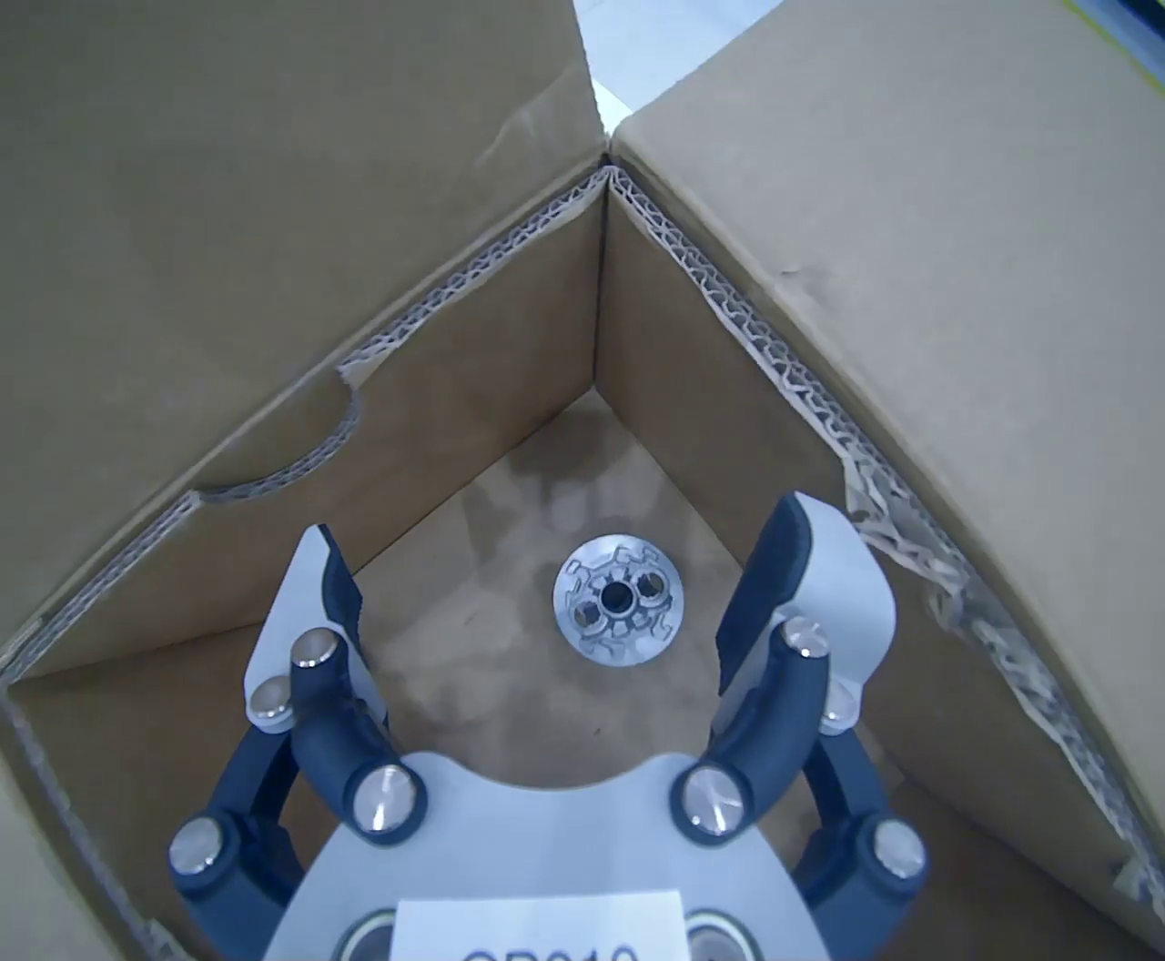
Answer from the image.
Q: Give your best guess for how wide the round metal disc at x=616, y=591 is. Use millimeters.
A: About 58mm
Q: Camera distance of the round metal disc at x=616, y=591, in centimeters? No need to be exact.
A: About 20cm
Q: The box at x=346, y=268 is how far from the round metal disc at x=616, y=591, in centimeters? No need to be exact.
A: About 16cm
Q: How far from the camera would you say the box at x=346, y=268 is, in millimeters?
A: About 99mm
